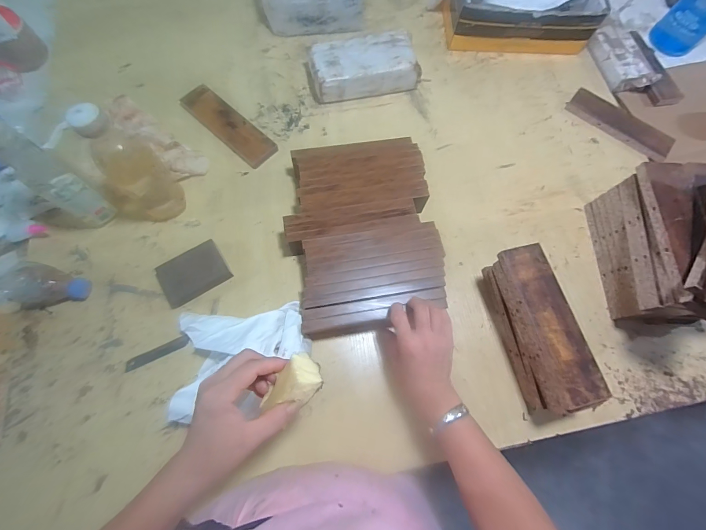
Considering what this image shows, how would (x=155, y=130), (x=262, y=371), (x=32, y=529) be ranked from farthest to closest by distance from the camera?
1. (x=155, y=130)
2. (x=32, y=529)
3. (x=262, y=371)

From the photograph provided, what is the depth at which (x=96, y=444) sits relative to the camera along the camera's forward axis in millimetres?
462

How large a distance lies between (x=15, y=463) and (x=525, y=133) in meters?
1.017

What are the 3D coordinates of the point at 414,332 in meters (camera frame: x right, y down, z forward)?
(0.080, 0.088, 0.425)

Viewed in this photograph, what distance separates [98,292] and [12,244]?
187 mm

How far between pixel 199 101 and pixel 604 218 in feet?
2.578

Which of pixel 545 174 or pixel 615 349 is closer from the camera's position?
pixel 615 349

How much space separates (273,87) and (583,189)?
0.647m

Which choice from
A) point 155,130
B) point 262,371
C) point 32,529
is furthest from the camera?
point 155,130

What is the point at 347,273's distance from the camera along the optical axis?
49.2 centimetres

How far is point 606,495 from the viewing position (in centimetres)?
118.5

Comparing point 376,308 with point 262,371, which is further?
point 376,308

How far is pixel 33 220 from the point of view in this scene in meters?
0.559

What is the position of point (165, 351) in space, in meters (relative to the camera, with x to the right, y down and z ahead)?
(-0.294, 0.136, 0.510)

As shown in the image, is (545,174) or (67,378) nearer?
(67,378)

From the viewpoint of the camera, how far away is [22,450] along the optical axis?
45.8 centimetres

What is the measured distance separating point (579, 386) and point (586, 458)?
109.3 centimetres

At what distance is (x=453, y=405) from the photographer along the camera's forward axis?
1.340ft

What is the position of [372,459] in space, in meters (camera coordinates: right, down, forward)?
(0.029, 0.285, 0.477)

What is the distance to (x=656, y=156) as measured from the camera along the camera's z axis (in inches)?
25.41

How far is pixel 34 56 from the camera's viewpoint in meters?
0.674

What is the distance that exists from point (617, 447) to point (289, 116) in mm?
1563

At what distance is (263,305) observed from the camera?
0.533 meters
